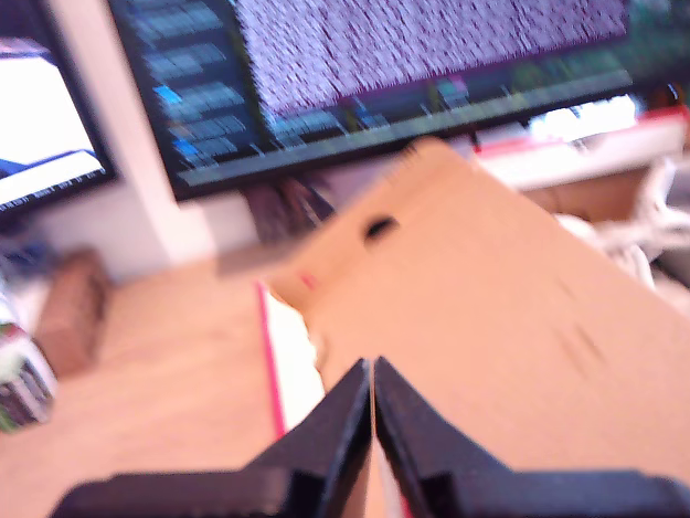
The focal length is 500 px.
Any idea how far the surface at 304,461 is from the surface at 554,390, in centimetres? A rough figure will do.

about 19 centimetres

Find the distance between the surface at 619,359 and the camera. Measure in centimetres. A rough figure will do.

about 22 centimetres

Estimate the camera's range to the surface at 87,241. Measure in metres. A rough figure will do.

about 0.55 metres

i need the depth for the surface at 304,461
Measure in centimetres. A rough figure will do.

about 8 centimetres

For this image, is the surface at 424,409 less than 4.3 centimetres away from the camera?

no

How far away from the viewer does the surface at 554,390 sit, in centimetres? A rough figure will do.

about 24 centimetres

